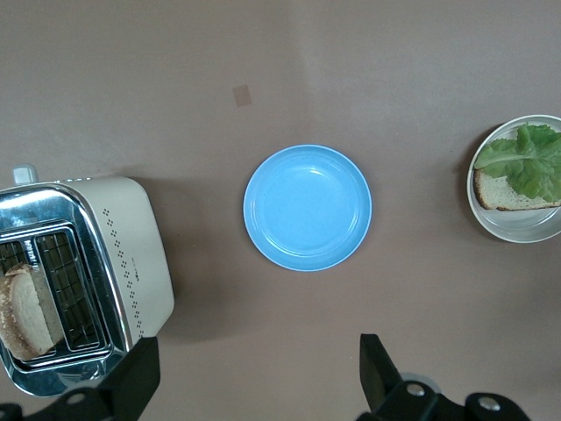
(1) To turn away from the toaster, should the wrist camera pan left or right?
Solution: right
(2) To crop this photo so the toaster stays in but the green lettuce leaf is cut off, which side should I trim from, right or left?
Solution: right
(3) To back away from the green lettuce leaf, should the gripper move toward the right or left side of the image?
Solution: left
